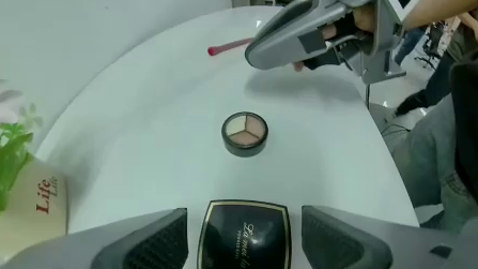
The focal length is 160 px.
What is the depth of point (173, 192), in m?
0.143
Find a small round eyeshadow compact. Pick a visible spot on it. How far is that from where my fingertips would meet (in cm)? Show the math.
Where the fingertips would meet: at (255, 204), depth: about 11.0 cm
Small round eyeshadow compact: at (246, 132), depth: about 16.5 cm
Ahead = object depth - fingertip depth = 16.5 - 11.0 = 5.5 cm
Right of the fingertips: about -0.6 cm
Down from the fingertips: about -5.1 cm
Total distance = sqrt(ahead^2 + right^2 + down^2) = sqrt(5.5^2 + (-0.6)^2 + (-5.1)^2) = 7.5 cm
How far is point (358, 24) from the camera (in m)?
0.113
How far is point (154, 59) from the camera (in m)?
0.307
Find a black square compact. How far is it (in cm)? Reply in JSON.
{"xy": [244, 247], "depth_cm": 9.9}
